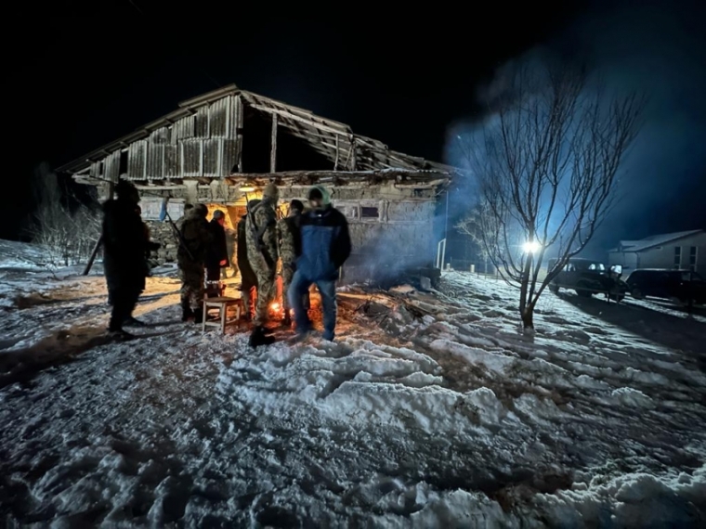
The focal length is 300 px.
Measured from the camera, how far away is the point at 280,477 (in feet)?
6.08

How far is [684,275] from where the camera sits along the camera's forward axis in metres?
12.9

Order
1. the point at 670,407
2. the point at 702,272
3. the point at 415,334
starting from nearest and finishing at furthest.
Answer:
the point at 670,407
the point at 415,334
the point at 702,272

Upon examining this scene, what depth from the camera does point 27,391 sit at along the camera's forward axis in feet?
9.14

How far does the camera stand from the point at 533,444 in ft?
7.29

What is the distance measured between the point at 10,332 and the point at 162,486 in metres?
4.81

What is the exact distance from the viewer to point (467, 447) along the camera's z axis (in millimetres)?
2164

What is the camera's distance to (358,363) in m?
3.39

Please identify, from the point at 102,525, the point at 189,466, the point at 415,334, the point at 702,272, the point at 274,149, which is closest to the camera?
the point at 102,525

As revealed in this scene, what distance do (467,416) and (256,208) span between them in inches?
154

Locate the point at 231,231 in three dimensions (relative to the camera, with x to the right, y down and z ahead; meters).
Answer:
(-5.21, -1.42, 12.73)

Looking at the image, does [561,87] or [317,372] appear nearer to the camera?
[317,372]

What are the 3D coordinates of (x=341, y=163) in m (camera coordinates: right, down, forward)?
(-0.55, -4.76, 13.96)

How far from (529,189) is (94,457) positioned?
20.8 feet

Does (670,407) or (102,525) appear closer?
(102,525)

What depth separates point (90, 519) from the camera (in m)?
1.53

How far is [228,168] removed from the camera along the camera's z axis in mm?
11797

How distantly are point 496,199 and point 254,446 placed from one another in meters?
5.97

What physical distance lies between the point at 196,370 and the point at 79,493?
166 cm

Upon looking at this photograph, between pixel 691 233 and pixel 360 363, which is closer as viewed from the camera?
pixel 360 363

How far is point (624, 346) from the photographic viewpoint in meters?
4.91

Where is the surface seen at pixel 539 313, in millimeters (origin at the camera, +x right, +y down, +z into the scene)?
(4958, 1298, 7875)

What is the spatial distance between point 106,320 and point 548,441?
6566 millimetres
